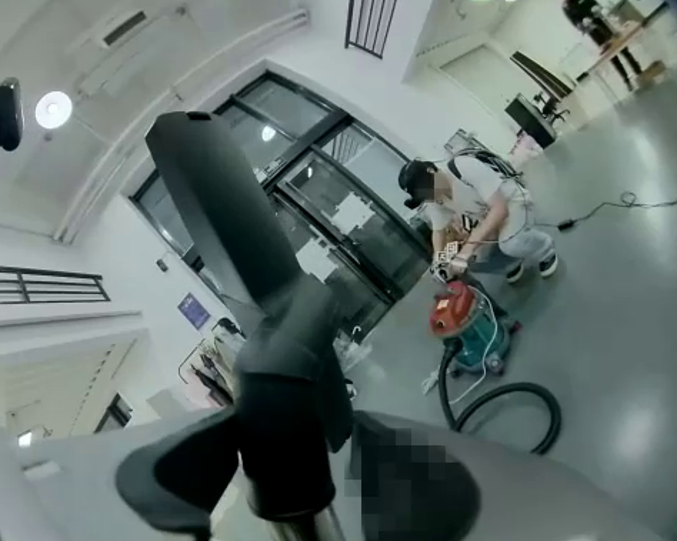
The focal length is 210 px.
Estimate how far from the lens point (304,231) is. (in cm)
~310.7 cm

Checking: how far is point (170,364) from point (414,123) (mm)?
~5228 mm

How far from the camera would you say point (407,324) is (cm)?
~228.5 cm

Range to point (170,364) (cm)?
~224.4 cm

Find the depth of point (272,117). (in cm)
~351.9 cm

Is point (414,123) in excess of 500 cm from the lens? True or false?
false

